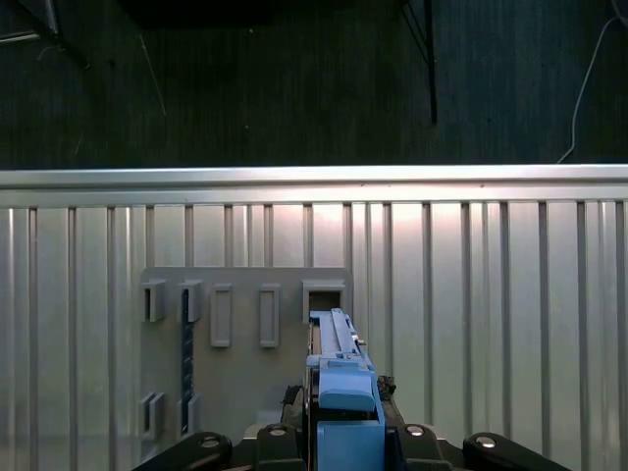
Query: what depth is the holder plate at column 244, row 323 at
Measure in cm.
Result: 37.5 centimeters.
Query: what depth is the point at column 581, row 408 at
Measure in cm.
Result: 39.0 centimeters.
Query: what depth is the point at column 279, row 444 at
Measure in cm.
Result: 10.0 centimeters.
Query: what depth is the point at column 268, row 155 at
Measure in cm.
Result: 121.6 centimeters.
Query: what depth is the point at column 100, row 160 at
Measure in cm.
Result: 121.9 centimeters.
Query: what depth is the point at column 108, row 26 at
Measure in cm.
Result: 122.1 centimeters.
